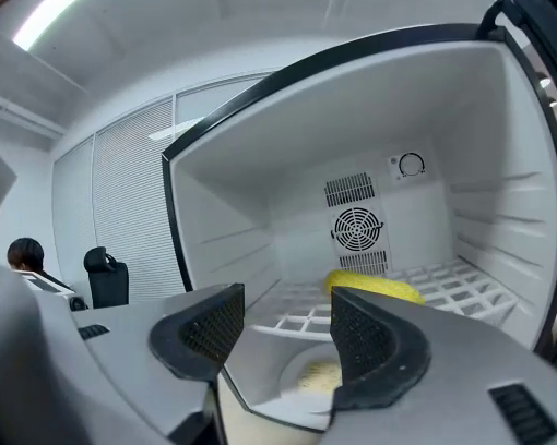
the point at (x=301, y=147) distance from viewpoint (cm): 20
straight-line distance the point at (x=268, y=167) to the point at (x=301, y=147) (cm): 7
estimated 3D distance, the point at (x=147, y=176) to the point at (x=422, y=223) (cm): 161
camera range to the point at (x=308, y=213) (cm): 31
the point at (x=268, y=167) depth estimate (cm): 25
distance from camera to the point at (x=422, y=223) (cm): 22
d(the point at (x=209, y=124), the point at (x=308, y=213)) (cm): 23
